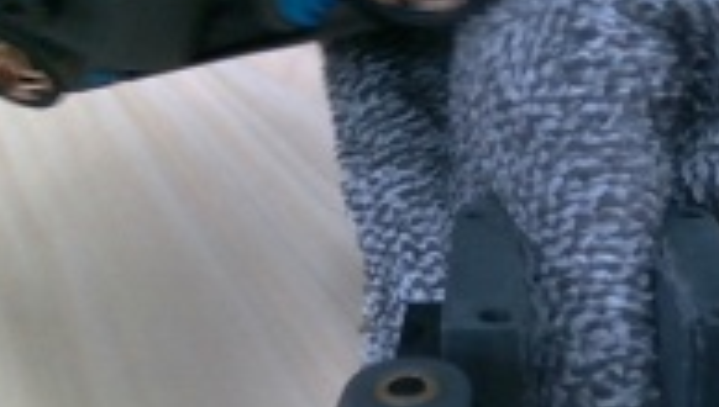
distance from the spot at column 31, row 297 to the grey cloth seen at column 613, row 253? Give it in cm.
Around 23.0 cm, point to point.

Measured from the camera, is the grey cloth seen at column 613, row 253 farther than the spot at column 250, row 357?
No

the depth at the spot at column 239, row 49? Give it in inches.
Its depth is about 5.2 in.

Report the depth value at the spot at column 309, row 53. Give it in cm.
Depth: 28.5 cm.

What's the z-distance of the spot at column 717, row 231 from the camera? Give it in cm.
It's about 8.4 cm away.

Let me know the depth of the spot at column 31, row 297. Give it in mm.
The camera is 273 mm from the spot at column 31, row 297.

